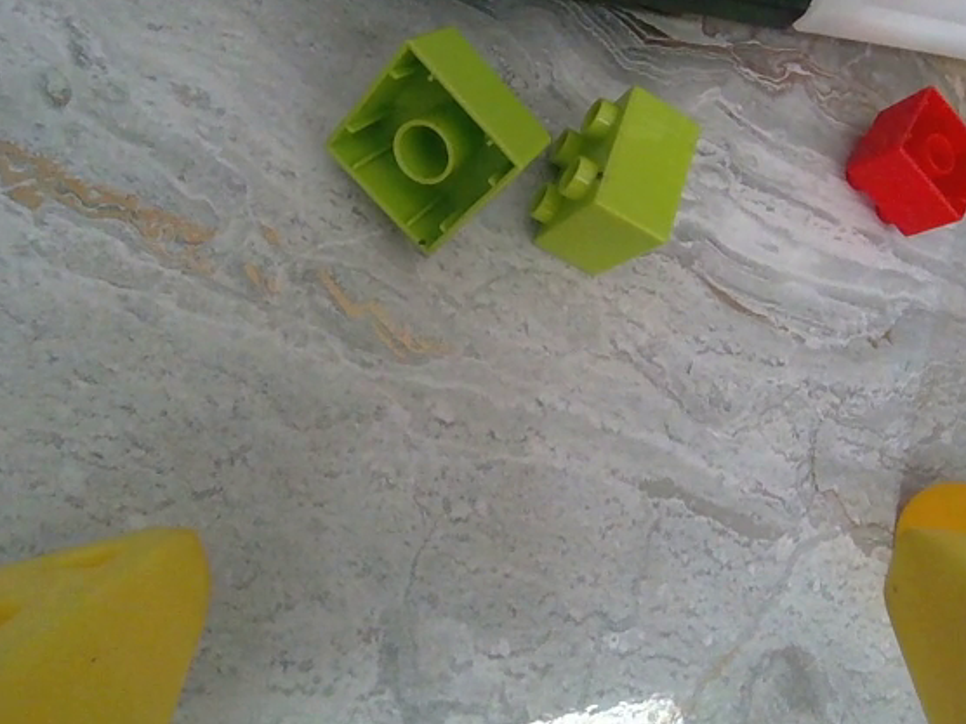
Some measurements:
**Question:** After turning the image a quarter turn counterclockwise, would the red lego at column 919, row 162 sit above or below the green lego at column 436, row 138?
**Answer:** above

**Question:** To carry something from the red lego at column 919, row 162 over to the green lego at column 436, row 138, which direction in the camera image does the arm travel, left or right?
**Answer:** left

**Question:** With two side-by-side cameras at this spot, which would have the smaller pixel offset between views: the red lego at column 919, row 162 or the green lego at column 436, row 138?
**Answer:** the red lego

